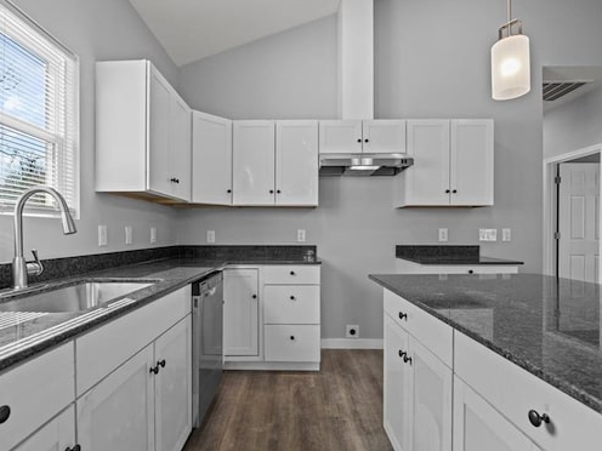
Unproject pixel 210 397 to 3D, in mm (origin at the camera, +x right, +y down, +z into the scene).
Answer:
(-592, 1120, 2392)

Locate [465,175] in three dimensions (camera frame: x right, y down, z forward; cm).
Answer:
(151, -46, 356)

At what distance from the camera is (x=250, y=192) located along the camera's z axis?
3.54 m

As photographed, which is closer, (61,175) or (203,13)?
(61,175)

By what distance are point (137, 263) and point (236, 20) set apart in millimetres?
2345

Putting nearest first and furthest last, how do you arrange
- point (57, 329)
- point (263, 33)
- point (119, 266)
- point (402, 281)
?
point (57, 329)
point (402, 281)
point (119, 266)
point (263, 33)

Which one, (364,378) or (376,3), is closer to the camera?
(364,378)

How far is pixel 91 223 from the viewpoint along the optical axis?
224cm

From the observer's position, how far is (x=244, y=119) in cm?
394

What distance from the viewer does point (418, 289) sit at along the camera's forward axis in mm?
1690

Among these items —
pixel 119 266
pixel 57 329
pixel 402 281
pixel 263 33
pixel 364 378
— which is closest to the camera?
pixel 57 329

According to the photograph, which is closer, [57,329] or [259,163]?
[57,329]

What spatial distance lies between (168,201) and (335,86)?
2077 mm

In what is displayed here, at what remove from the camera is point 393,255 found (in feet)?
12.8

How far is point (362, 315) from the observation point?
153 inches

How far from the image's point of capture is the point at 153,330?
1.53m

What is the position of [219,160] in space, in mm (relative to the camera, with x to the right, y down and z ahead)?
(-762, -598, 3456)

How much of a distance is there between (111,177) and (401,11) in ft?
10.9

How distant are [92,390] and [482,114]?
13.4 ft

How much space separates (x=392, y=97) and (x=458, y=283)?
8.61 ft

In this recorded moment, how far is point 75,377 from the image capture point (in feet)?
3.13

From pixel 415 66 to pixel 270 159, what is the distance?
1815 millimetres

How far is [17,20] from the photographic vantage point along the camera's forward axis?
5.53ft
